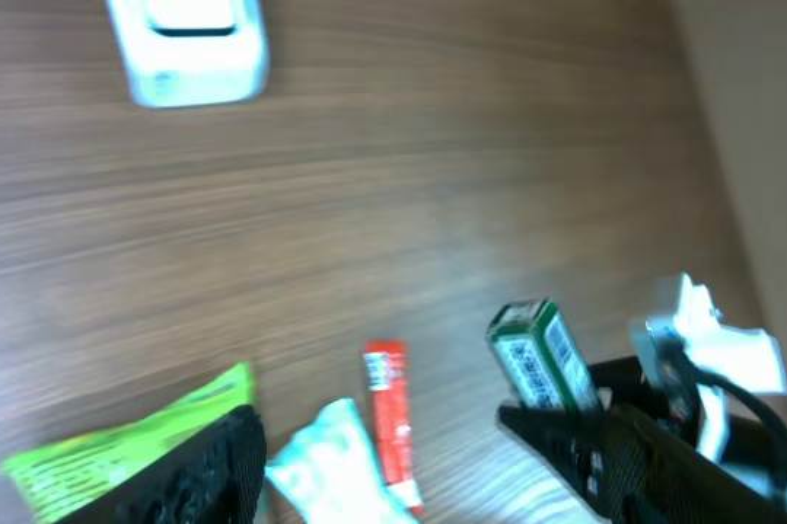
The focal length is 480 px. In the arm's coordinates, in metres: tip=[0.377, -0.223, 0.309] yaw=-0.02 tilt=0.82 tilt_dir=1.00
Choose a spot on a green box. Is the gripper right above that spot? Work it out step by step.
Green box: at (531, 342)
Where the gripper would land: (236, 382)
Gap right in the image ≈ 0.114 m
Gap up in the image ≈ 0.024 m
Image right, in the arm's axes = (cos(yaw), sin(yaw)) = (cos(-0.02), sin(-0.02)) = (1.000, -0.020)
Image up, in the arm's axes = (-sin(yaw), cos(yaw)) = (0.020, 1.000)
Move = gap right × image right + gap up × image up = 0.114 × (1.000, -0.020) + 0.024 × (0.020, 1.000) = (0.114, 0.022) m
Goal = tip + move = (0.377, -0.223) + (0.114, 0.022) = (0.491, -0.201) m
Distance to move = √(0.114² + 0.022²) = 0.116 m
Lined up (within 0.02 m)? 0.116 ≥ 0.02, so no
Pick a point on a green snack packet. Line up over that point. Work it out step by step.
Green snack packet: at (64, 472)
Where the gripper would land: (236, 382)
Gap right in the image ≈ -0.095 m
Gap up in the image ≈ -0.054 m
Image right, in the arm's axes = (cos(yaw), sin(yaw)) = (cos(-0.02), sin(-0.02)) = (1.000, -0.020)
Image up, in the arm's axes = (-sin(yaw), cos(yaw)) = (0.020, 1.000)
Move = gap right × image right + gap up × image up = -0.095 × (1.000, -0.020) + (-0.054) × (0.020, 1.000) = (-0.096, -0.052) m
Goal = tip + move = (0.377, -0.223) + (-0.096, -0.052) = (0.281, -0.275) m
Distance to move = √((-0.096)² + (-0.052)²) = 0.109 m
Lined up before the move (within 0.02 m)? 0.109 ≥ 0.02, so no
